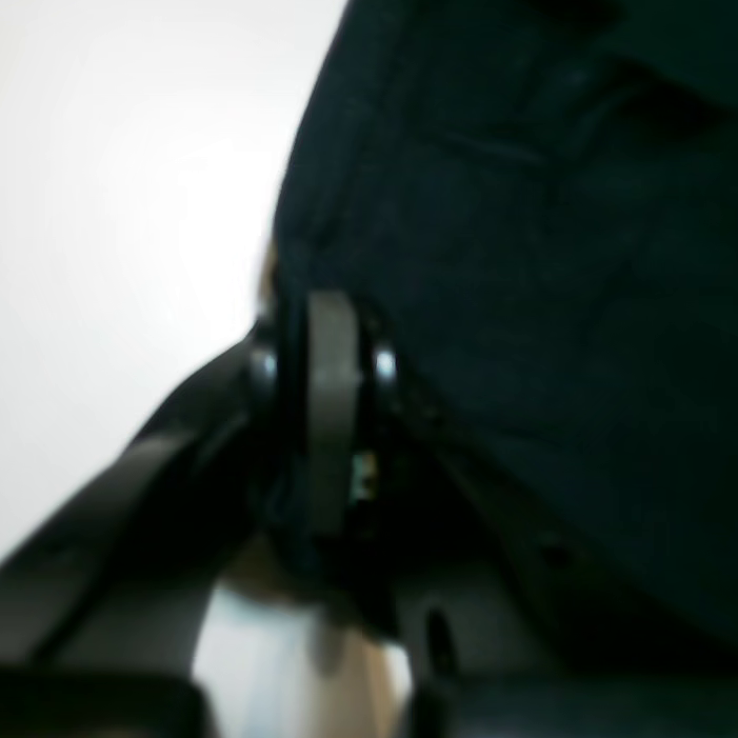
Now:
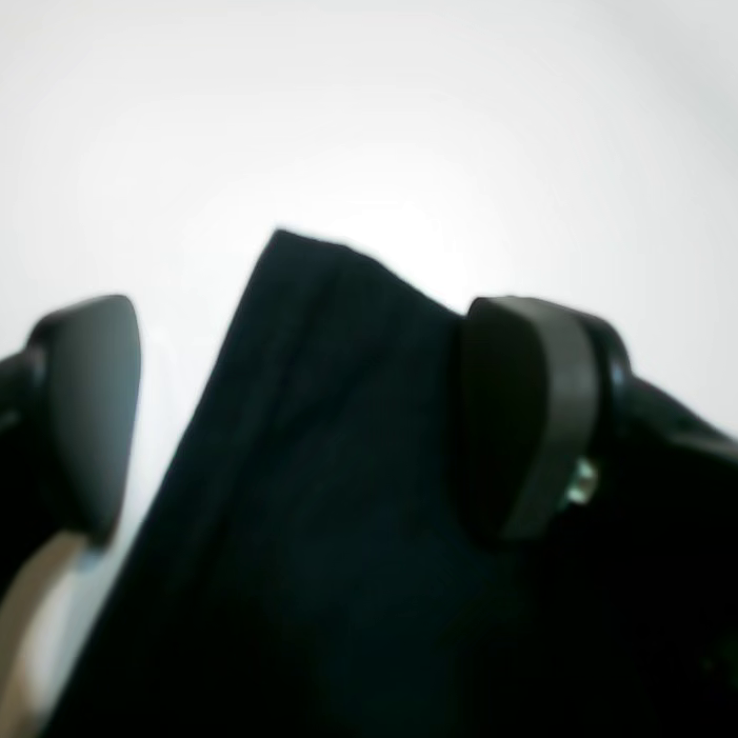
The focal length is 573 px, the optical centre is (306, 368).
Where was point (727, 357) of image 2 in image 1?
out of view
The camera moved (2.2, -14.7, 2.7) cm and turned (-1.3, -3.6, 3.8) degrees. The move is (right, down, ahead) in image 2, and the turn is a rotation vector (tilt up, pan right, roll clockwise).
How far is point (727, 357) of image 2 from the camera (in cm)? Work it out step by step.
Same point in image 1: out of view, so can't triangulate
Estimated depth ≈ 12.0 cm
